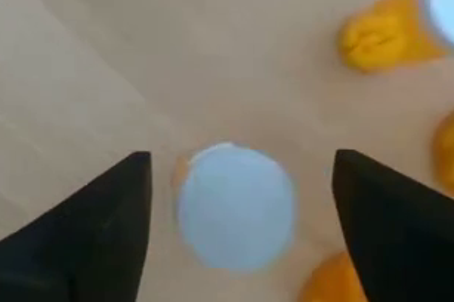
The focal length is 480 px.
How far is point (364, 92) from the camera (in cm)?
17.1
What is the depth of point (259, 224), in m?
0.103
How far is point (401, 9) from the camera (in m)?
0.131
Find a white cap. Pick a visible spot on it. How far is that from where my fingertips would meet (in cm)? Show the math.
Where the fingertips would meet: at (242, 169), depth ≈ 10.9 cm
White cap: at (238, 194), depth ≈ 10.3 cm
Forward = object depth - fingertip depth = 10.3 - 10.9 = -0.6 cm
Right of the fingertips ≈ -0.1 cm
Down from the fingertips ≈ 0.4 cm
Straight-line distance = √(forward² + right² + down²) = √((-0.6)² + (-0.1)² + 0.4²) = 0.7 cm
